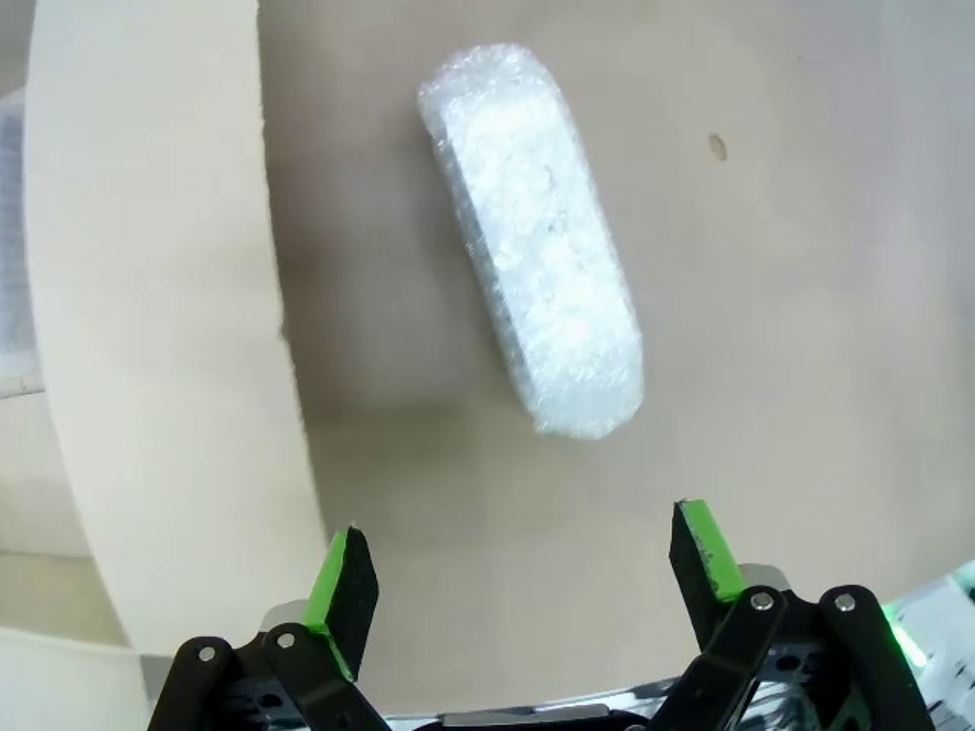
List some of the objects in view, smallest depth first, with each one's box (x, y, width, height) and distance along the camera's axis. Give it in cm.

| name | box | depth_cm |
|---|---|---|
| white cardboard panel | [24, 0, 300, 653] | 18.8 |
| bubble wrapped package | [419, 46, 224, 393] | 20.6 |

